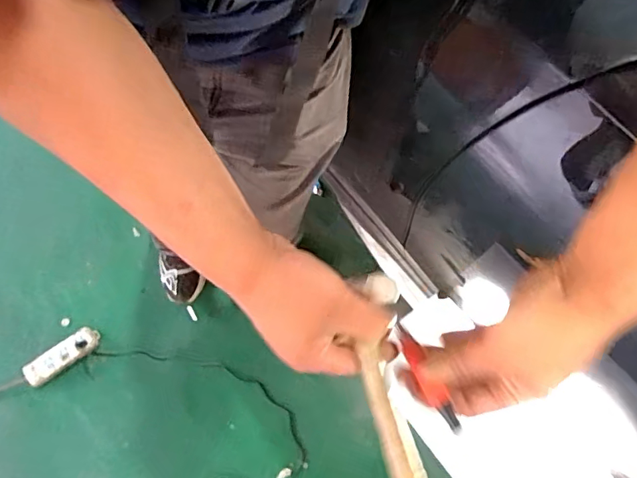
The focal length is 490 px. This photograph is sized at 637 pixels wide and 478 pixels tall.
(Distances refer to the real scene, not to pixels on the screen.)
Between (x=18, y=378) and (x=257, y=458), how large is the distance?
597 mm

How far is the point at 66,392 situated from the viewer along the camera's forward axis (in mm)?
1162

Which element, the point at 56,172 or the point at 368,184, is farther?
the point at 56,172

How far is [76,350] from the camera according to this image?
1.15m

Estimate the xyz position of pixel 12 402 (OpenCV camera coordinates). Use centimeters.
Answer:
(-71.9, 38.4, 114.7)

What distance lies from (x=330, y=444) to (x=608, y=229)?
1018mm

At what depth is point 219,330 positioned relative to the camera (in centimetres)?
122.3

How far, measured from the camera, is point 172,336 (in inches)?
47.27

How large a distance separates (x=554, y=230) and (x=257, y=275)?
40.4cm

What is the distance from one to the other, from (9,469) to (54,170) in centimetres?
73.1

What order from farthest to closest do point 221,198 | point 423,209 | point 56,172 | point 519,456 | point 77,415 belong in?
point 56,172
point 77,415
point 519,456
point 423,209
point 221,198

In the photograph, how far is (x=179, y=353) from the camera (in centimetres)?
118.9

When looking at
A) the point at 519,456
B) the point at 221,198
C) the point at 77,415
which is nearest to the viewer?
the point at 221,198

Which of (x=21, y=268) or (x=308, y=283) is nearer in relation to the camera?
(x=308, y=283)

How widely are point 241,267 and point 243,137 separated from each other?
0.25m

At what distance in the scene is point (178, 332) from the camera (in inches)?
47.38

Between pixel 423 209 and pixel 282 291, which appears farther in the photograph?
pixel 423 209

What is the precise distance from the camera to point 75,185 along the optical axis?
1278 millimetres

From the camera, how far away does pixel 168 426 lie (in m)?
1.16

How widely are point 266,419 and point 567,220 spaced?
0.86 metres

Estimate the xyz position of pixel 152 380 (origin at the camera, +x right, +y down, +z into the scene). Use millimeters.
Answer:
(-398, 339, 1175)

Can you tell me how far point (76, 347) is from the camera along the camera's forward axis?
1148 mm

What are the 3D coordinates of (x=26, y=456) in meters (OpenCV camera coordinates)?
(-0.687, 0.511, 1.149)
